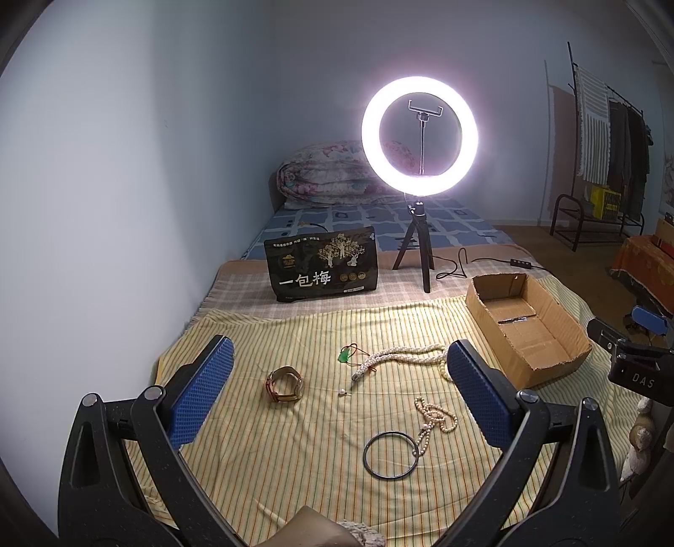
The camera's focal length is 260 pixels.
<question>I need to know which of the folded floral quilt at x=324, y=177 and the inline switch at x=520, y=263 is farther from the camera.</question>
<answer>the folded floral quilt</answer>
<question>Quick one: the black snack bag at x=322, y=264 nearer the lens than the spot at pixel x=272, y=127? Yes or no?</question>
<answer>yes</answer>
<question>Please tell me whether the spot at pixel x=319, y=62 or the spot at pixel x=264, y=412 is farther from the camera.</question>
<answer>the spot at pixel x=319, y=62</answer>
<question>At what distance from the camera does the spot at pixel x=273, y=80 appear?</question>
<answer>125.1cm</answer>
<question>What's the distance from my viewpoint to the spot at pixel x=383, y=379?</question>
<answer>36.9cm</answer>
<question>Depth reading at the spot at pixel x=424, y=147?</question>
<answer>48.7cm</answer>
<question>Tell me how far it is between the inline switch at x=520, y=263 and the black snack bag at x=322, y=264.</question>
<answer>57.3cm</answer>
